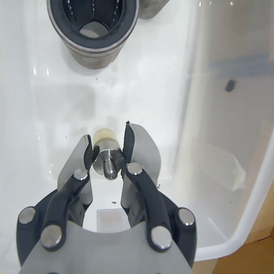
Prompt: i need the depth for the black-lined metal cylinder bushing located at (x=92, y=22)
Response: From where the picture was taken, the black-lined metal cylinder bushing located at (x=92, y=22) is about 129 mm away.

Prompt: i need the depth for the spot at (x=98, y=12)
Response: From where the picture was taken, the spot at (x=98, y=12) is about 109 mm away.

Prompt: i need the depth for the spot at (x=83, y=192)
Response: From where the picture was taken, the spot at (x=83, y=192) is about 83 mm away.

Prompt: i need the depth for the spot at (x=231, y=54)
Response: From where the picture was taken, the spot at (x=231, y=54) is about 125 mm away.

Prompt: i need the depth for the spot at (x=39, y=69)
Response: From where the picture was taken, the spot at (x=39, y=69) is about 130 mm away.

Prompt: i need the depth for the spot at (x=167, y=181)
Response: From where the picture was taken, the spot at (x=167, y=181) is about 212 mm away.

